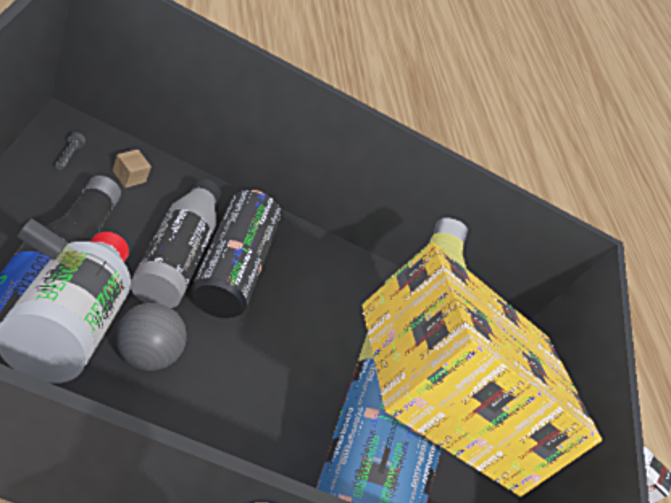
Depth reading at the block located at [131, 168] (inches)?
28.6 in
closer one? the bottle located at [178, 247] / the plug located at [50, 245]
The plug
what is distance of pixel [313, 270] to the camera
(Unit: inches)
30.7 in
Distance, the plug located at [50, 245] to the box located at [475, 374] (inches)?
11.9 in
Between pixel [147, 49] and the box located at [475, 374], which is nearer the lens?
The box located at [475, 374]
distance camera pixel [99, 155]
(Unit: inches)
29.5 in
